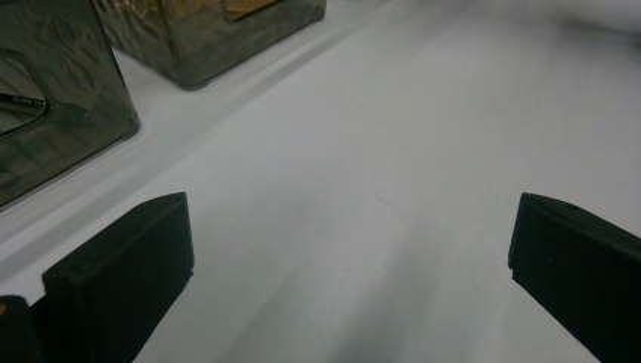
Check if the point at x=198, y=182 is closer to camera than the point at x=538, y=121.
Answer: yes
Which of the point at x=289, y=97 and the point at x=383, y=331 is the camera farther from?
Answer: the point at x=289, y=97
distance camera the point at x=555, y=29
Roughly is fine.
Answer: 318 mm
